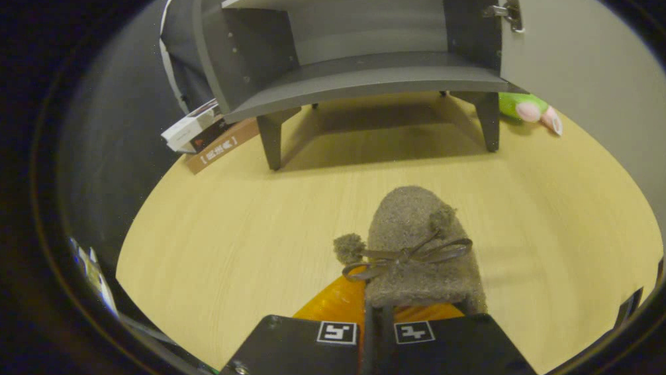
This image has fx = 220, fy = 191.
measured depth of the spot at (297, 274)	7.1 in
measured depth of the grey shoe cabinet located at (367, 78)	7.6 in
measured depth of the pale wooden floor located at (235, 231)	9.8 in
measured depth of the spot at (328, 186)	10.5 in
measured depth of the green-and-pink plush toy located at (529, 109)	8.2 in
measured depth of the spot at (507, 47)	4.2 in
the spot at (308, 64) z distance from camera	15.6 in
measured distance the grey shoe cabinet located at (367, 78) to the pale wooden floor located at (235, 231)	9.8 in
